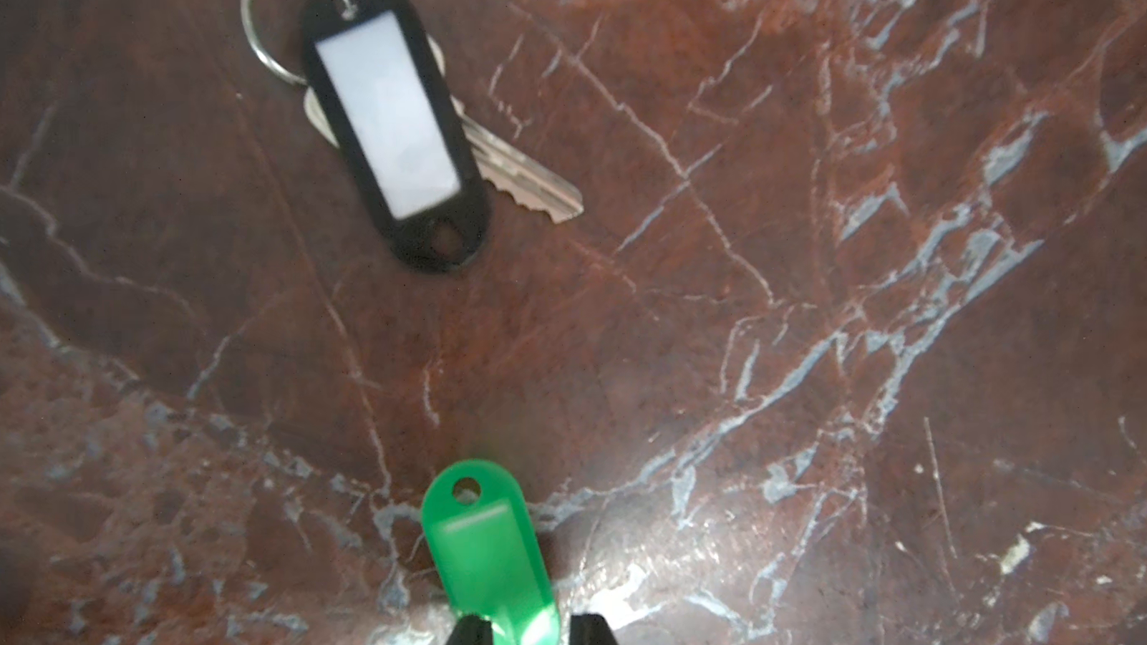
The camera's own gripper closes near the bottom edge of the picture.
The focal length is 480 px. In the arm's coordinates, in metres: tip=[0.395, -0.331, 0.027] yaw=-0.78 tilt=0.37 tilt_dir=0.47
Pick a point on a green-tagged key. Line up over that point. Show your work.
Green-tagged key: at (485, 550)
Going straight down, the gripper lands at: (525, 606)
Gap right in the image ≈ -0.008 m
Gap up in the image ≈ 0.013 m
Image right, in the arm's axes = (cos(yaw), sin(yaw)) = (cos(-0.78), sin(-0.78)) = (0.711, -0.703)
Image up, in the arm's axes = (-sin(yaw), cos(yaw)) = (0.703, 0.711)
Move = gap right * image right + gap up * image up = -0.008 * (0.711, -0.703) + 0.013 * (0.703, 0.711) = (0.003, 0.015) m
New position = tip + move = (0.395, -0.331) + (0.003, 0.015) = (0.398, -0.316) m
Length of the move = sqrt(0.003^2 + 0.015^2) = 0.015 m
Already lined up (within 0.02 m)? 0.015 < 0.02, so yes
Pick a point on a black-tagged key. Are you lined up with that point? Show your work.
Black-tagged key: at (396, 118)
Going straight down, the gripper lands at: (525, 606)
Gap right in the image ≈ -0.024 m
Gap up in the image ≈ 0.093 m
Image right, in the arm's axes = (cos(yaw), sin(yaw)) = (cos(-0.78), sin(-0.78)) = (0.711, -0.703)
Image up, in the arm's axes = (-sin(yaw), cos(yaw)) = (0.703, 0.711)
Move = gap right * image right + gap up * image up = -0.024 * (0.711, -0.703) + 0.093 * (0.703, 0.711) = (0.048, 0.083) m
New position = tip + move = (0.395, -0.331) + (0.048, 0.083) = (0.443, -0.248) m
Length of the move = sqrt(0.048^2 + 0.083^2) = 0.096 m
Lined up (within 0.02 m)? 0.096 >= 0.02, so no
